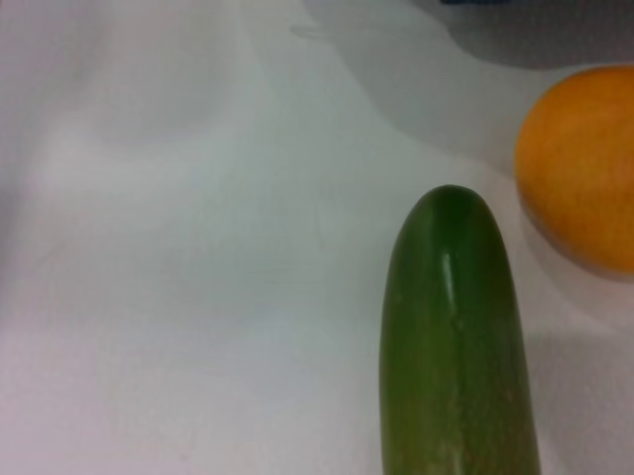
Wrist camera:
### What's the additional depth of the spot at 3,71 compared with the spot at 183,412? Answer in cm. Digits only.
4.6

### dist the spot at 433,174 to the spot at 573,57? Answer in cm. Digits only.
8.7

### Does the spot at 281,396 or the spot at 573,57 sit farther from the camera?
spot at 573,57

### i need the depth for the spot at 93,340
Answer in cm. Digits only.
23.3

